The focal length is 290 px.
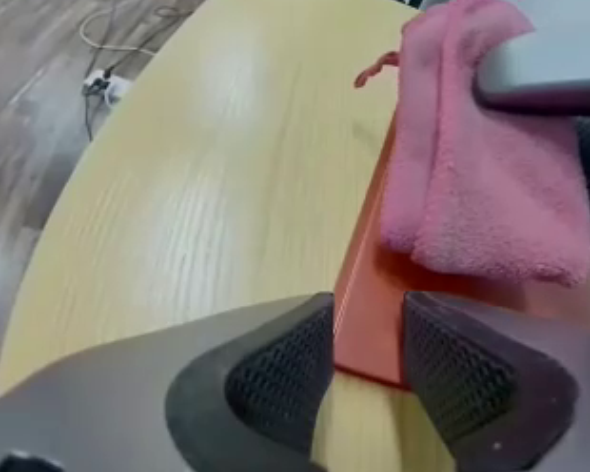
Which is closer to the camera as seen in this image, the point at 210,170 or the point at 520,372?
the point at 520,372

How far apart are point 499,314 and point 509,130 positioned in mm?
67

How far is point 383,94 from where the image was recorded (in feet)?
0.733

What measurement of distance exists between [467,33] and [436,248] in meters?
0.093

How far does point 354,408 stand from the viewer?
129mm

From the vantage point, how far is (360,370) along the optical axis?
117 millimetres

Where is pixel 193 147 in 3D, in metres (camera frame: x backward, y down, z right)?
(-0.171, -0.051, -0.064)

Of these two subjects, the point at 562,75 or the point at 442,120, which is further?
the point at 442,120

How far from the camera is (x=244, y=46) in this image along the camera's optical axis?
0.217m

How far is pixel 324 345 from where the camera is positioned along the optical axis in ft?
0.382

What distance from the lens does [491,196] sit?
81 mm

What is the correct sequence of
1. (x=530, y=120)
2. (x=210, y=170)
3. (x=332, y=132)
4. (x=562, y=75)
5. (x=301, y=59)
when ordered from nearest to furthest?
(x=562, y=75) < (x=530, y=120) < (x=210, y=170) < (x=332, y=132) < (x=301, y=59)

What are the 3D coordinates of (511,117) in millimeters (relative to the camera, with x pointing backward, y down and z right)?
(-79, -40, 78)

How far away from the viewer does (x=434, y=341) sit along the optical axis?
0.098m

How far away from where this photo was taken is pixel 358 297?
127mm

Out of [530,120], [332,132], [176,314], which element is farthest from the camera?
[332,132]

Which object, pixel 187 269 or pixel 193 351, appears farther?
pixel 187 269

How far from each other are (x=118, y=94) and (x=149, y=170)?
1165 mm

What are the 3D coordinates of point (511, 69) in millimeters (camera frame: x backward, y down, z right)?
(-68, -54, 73)

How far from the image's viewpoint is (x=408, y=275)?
0.132 meters

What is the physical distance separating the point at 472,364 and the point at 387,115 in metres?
0.196

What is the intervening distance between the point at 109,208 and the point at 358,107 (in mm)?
185

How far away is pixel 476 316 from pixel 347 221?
9.4 cm
